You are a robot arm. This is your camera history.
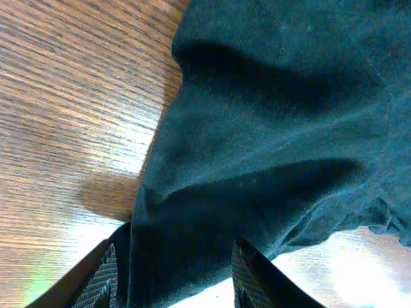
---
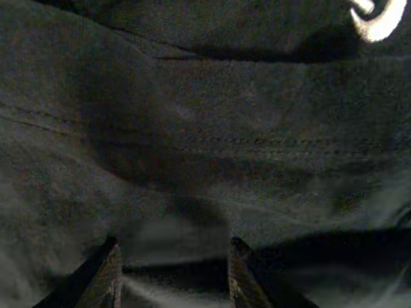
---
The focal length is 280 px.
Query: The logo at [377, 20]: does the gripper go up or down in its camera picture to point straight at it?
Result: For the jaws to point directly at the logo at [377, 20], the camera frame direction is up.
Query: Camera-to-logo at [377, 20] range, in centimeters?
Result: The z-distance from the camera to the logo at [377, 20] is 7.9cm.
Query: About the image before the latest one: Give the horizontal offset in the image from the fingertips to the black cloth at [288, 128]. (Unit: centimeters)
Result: The lateral offset of the black cloth at [288, 128] from the gripper fingertips is 4.0cm right.
